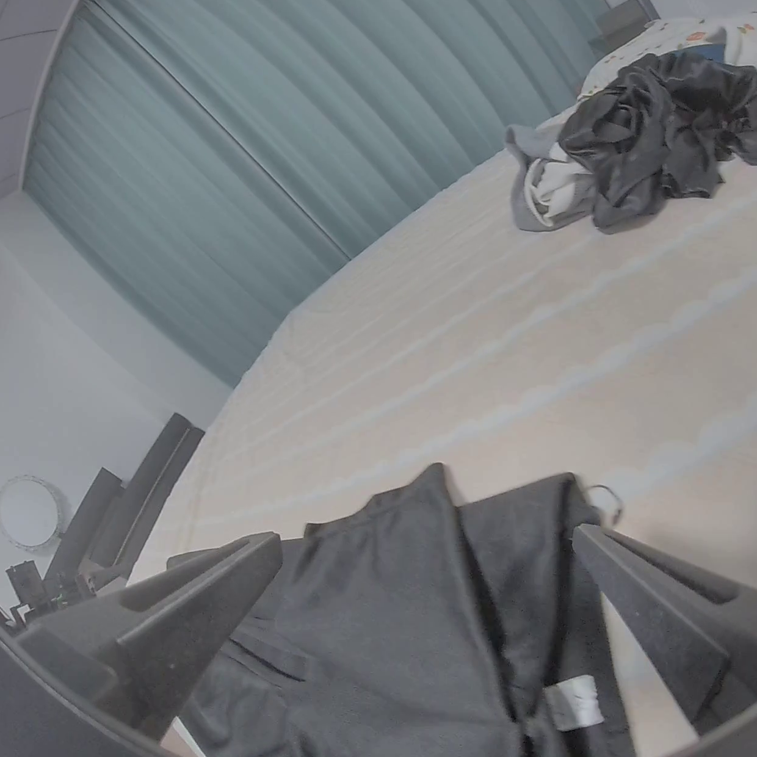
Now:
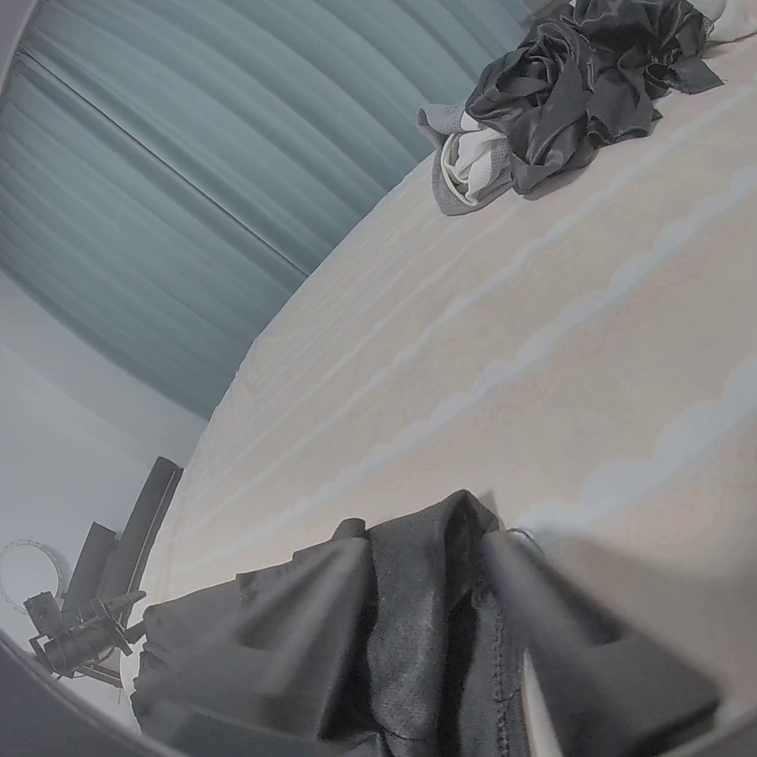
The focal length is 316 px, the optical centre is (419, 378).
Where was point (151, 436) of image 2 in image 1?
[171, 392]
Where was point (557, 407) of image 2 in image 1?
[629, 404]
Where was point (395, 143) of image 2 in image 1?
[452, 140]
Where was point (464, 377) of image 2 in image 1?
[550, 374]
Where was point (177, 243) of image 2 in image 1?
[223, 208]
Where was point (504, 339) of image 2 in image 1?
[585, 349]
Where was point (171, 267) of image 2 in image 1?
[214, 231]
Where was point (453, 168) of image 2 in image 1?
[536, 189]
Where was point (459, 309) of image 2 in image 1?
[542, 318]
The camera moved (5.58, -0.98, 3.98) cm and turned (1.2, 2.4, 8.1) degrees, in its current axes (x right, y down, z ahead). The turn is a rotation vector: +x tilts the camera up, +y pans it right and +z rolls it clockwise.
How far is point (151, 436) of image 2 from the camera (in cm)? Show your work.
Same point in image 1: (171, 392)
Lens distortion: too large to triangulate
Estimated depth ≈ 180.1 cm
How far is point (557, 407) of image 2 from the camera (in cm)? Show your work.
Same point in image 1: (629, 404)
Lens distortion: too large to triangulate
Estimated depth ≈ 12.1 cm
